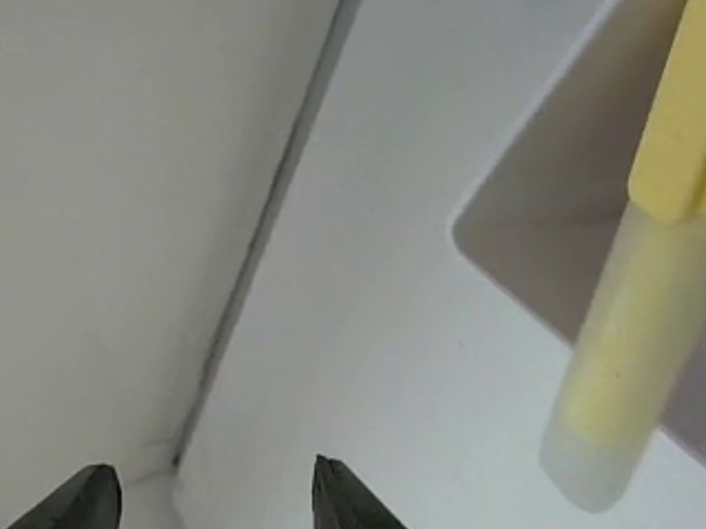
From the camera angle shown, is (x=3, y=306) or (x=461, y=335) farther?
(x=3, y=306)

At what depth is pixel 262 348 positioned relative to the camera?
0.673m

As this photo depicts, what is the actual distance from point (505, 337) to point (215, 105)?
222 mm

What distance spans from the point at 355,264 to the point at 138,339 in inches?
10.82

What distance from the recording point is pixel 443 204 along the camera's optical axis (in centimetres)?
43.7

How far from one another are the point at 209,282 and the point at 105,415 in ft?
0.707

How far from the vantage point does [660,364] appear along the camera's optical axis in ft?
0.588

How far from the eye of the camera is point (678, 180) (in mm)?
162

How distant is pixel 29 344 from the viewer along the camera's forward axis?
0.637 m

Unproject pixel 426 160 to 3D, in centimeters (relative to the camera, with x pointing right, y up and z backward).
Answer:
(3.4, 4.9, -44.1)

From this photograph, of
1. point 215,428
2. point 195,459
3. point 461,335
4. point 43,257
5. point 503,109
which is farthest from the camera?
point 195,459

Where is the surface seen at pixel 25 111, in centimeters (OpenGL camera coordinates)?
(-16.8, 7.9, -44.3)

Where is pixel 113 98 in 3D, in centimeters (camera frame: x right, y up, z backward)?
(-12.8, 8.9, -46.9)

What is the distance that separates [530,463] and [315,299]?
201 mm

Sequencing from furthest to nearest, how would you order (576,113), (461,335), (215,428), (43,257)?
(215,428) → (43,257) → (461,335) → (576,113)

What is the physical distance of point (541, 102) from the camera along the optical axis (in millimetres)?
177

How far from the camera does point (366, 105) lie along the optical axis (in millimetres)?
473

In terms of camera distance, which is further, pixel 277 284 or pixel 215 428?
pixel 215 428

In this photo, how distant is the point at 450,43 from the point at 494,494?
0.730 ft

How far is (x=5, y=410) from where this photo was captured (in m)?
0.704

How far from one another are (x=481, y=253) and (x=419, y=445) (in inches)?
12.37

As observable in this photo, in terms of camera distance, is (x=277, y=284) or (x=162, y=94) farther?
(x=277, y=284)

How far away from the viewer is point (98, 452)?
35.38 inches
